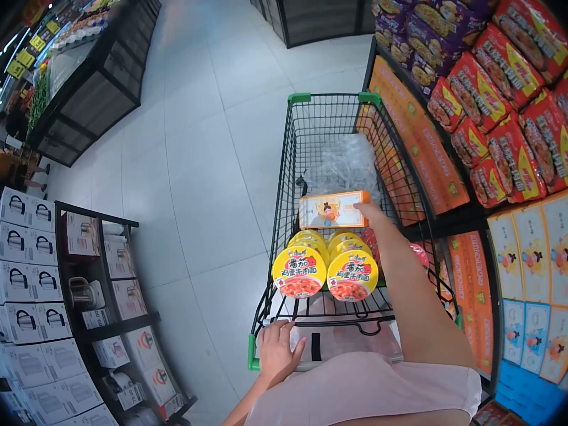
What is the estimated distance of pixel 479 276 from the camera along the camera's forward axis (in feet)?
1.791

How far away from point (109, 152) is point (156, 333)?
2.072 metres

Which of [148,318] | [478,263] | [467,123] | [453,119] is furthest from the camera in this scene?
[148,318]

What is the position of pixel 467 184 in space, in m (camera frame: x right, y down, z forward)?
(0.604, -0.094, 0.528)

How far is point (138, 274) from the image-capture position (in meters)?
1.498

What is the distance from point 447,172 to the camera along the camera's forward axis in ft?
2.041

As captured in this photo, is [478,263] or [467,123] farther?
[478,263]

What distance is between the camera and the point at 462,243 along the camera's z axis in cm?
62.7

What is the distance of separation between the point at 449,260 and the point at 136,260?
2.127 metres

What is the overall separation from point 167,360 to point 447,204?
2.032 metres

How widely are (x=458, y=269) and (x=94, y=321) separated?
1937 millimetres

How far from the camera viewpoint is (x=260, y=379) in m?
0.348

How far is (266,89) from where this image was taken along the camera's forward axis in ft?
5.497

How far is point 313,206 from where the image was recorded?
0.802m

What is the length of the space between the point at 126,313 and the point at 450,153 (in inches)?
74.77

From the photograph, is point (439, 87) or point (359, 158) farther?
point (359, 158)

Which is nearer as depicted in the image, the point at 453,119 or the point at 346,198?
the point at 453,119

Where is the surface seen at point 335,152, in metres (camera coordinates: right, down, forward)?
(0.235, -0.275, 0.955)

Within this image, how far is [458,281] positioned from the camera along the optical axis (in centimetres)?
68.2

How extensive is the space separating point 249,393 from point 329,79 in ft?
6.567

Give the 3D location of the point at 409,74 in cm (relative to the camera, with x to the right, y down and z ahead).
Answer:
(44.2, -49.2, 56.2)

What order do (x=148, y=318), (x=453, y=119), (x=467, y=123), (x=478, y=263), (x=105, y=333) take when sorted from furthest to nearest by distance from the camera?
1. (x=148, y=318)
2. (x=105, y=333)
3. (x=478, y=263)
4. (x=453, y=119)
5. (x=467, y=123)

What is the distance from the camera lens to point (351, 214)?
0.695 m
